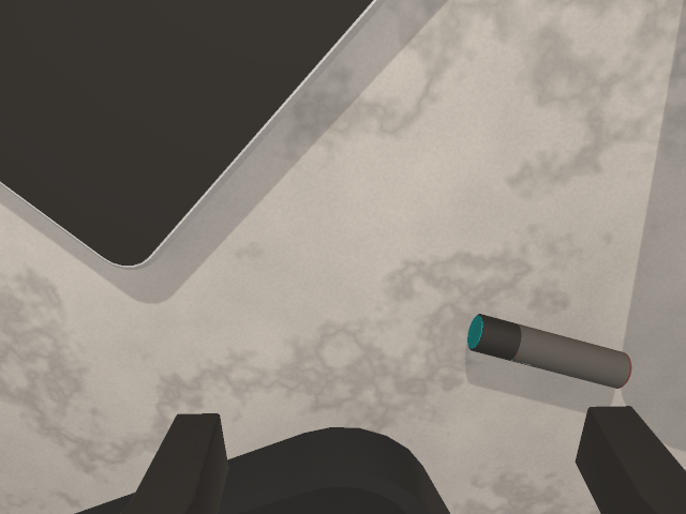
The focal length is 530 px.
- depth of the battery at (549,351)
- Roughly 14.2 centimeters.
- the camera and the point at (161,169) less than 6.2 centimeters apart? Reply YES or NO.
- NO
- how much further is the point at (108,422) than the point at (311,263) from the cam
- Roughly 2.8 centimeters.
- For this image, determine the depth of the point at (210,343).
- It's roughly 15.6 centimeters from the lens.
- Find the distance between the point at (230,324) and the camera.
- The depth is 15.3 centimeters.
